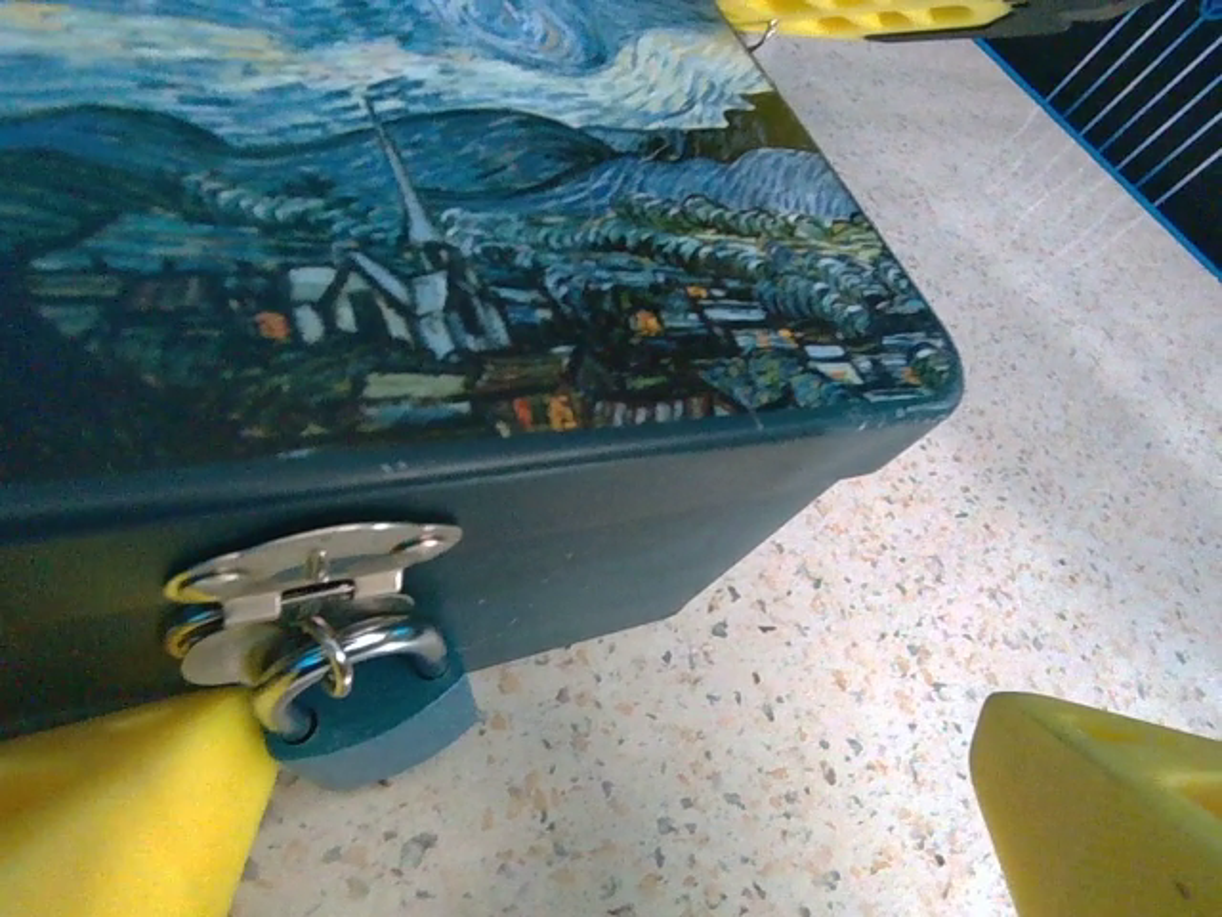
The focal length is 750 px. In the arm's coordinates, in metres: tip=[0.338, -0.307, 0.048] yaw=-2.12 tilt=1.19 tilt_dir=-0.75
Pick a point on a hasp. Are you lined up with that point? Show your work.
Hasp: at (306, 572)
Going straight down, the gripper lands at: (524, 796)
Error right in the image ~ -0.041 m
Error up in the image ~ 0.000 m
Image right, in the arm's axes = (cos(yaw), sin(yaw)) = (cos(-2.12), sin(-2.12)) = (-0.522, -0.853)
Image up, in the arm's axes = (-sin(yaw), cos(yaw)) = (0.853, -0.522)
Move = error right * image right + error up * image up = -0.041 * (-0.522, -0.853) + 0.000 * (0.853, -0.522) = (0.021, 0.035) m
Target = tip + move = (0.338, -0.307) + (0.021, 0.035) = (0.359, -0.272) m
Length of the move = sqrt(0.021**2 + 0.035**2) = 0.041 m
Lined up (within 0.02 m)? 0.041 >= 0.02, so no
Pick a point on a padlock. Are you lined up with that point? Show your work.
Padlock: at (377, 717)
Going straight down, the gripper lands at: (524, 796)
Error right in the image ~ -0.028 m
Error up in the image ~ -0.001 m
Image right, in the arm's axes = (cos(yaw), sin(yaw)) = (cos(-2.12), sin(-2.12)) = (-0.522, -0.853)
Image up, in the arm's axes = (-sin(yaw), cos(yaw)) = (0.853, -0.522)
Move = error right * image right + error up * image up = -0.028 * (-0.522, -0.853) + (-0.001) * (0.853, -0.522) = (0.014, 0.024) m
Target = tip + move = (0.338, -0.307) + (0.014, 0.024) = (0.352, -0.283) m
Length of the move = sqrt(0.014**2 + 0.024**2) = 0.028 m
Lined up (within 0.02 m)? 0.028 >= 0.02, so no
